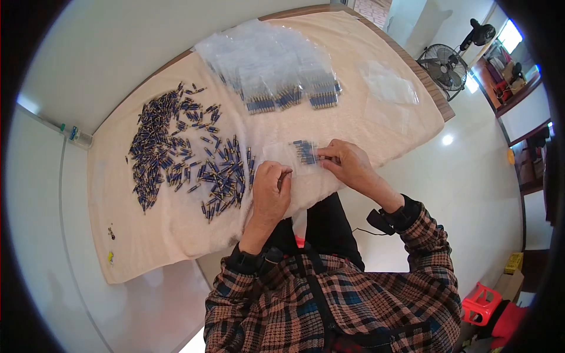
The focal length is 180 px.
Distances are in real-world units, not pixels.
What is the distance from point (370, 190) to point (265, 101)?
11.61 inches

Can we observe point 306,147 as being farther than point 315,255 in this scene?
No

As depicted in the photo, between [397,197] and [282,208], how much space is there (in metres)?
0.213

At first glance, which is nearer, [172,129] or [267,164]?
[267,164]

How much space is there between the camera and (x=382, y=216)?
316 millimetres

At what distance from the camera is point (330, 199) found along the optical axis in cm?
63.1

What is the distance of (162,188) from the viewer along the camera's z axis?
38.5 centimetres

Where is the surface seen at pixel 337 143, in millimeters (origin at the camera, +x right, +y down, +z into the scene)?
(107, -71, 338)

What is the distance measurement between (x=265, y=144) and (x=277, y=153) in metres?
0.036

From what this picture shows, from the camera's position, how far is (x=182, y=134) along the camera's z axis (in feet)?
1.351

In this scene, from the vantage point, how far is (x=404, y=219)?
274 mm

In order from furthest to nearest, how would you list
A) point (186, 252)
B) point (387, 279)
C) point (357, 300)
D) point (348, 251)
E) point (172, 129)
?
1. point (348, 251)
2. point (172, 129)
3. point (186, 252)
4. point (387, 279)
5. point (357, 300)

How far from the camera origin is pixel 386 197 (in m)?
0.279

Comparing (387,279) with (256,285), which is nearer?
(387,279)

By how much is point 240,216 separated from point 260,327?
0.217 metres

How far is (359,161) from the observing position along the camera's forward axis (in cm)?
29.4

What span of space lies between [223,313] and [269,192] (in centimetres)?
25.1

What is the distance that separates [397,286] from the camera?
237 millimetres

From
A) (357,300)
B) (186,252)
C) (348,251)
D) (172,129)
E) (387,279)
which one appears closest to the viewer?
(357,300)

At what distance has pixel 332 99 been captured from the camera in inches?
15.20

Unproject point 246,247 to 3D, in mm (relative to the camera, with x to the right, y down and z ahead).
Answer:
(-66, 124, 314)

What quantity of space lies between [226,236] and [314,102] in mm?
356

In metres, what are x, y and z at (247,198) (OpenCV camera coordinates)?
(-0.071, 0.037, 0.358)
